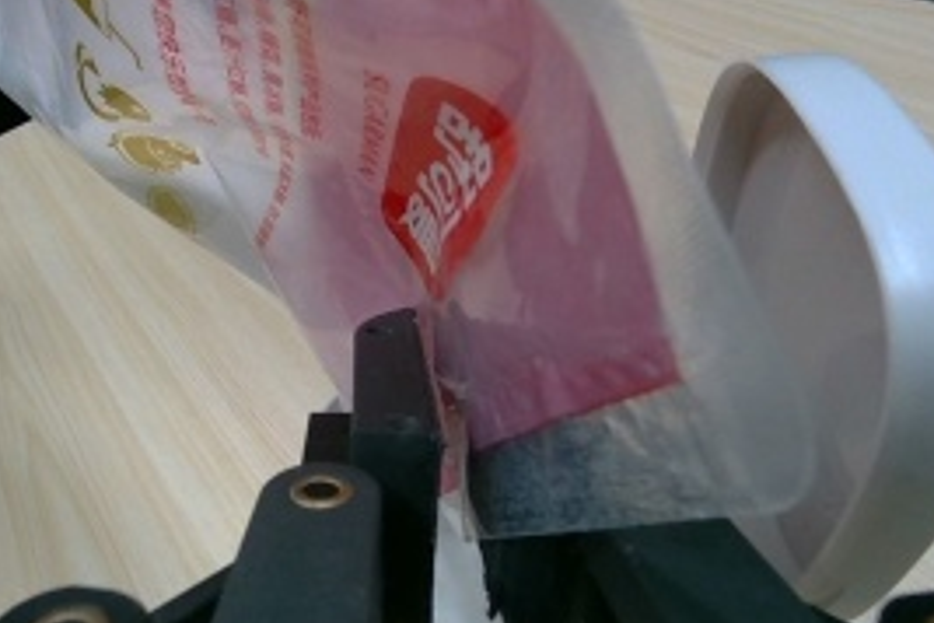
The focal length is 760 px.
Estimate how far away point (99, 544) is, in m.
0.291
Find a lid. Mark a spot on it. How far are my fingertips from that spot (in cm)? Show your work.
Where the fingertips would meet: pixel (437, 369), depth: about 11.2 cm
Lid: pixel (893, 442), depth: about 8.0 cm
Ahead = object depth - fingertip depth = 8.0 - 11.2 = -3.2 cm
Right of the fingertips: about 4.6 cm
Down from the fingertips: about 0.6 cm
Straight-line distance = sqrt(ahead^2 + right^2 + down^2) = sqrt((-3.2)^2 + 4.6^2 + 0.6^2) = 5.6 cm
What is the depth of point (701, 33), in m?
0.459
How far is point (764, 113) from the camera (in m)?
0.125
